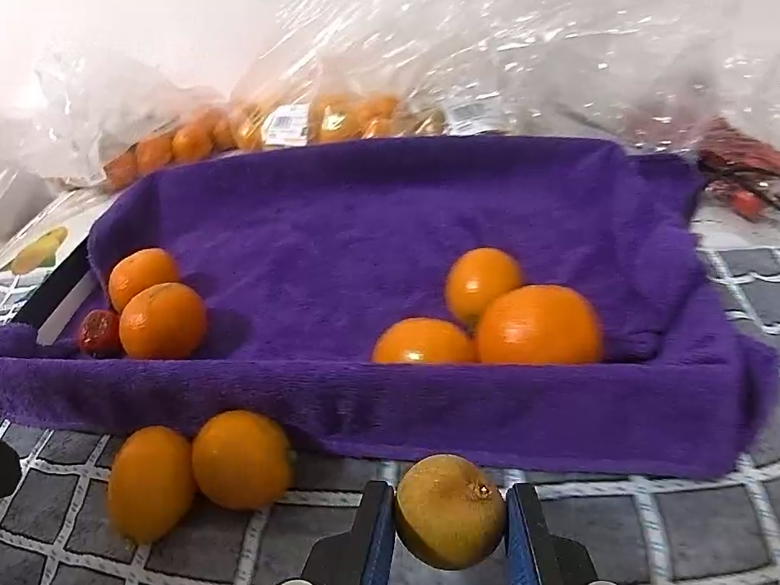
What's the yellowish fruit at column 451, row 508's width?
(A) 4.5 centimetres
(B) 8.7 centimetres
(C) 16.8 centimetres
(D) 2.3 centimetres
D
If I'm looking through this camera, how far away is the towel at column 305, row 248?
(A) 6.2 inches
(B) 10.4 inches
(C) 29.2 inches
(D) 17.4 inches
B
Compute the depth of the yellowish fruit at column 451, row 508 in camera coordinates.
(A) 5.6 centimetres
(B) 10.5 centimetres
B
